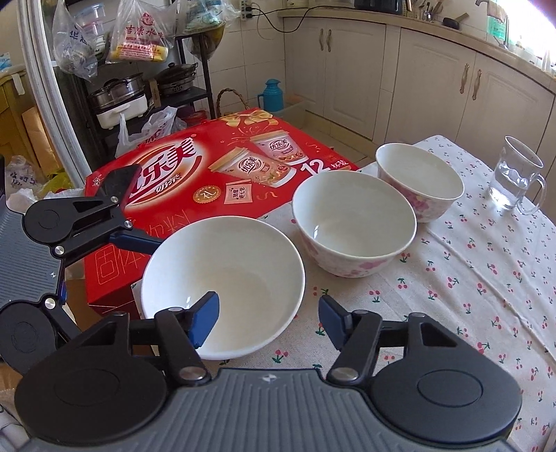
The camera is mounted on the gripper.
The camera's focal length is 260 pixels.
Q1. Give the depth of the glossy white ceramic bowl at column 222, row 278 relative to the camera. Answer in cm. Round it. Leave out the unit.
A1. 18

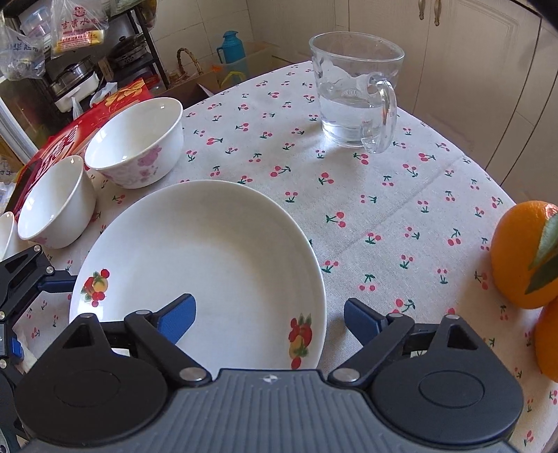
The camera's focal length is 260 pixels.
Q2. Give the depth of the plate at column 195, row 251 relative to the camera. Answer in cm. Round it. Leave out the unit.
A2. 20

